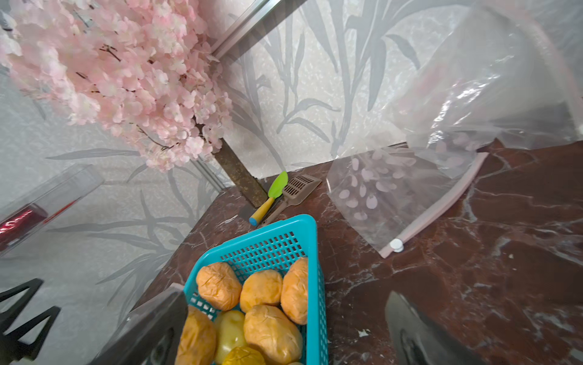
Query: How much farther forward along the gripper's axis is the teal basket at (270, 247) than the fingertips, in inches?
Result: The teal basket at (270, 247) is 8.6in ahead.
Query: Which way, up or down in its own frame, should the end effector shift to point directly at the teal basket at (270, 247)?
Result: It's down in the gripper's frame.
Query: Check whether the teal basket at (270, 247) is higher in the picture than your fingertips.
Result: Yes.
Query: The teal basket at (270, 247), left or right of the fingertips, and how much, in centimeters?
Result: Something like 2.8cm to the left.
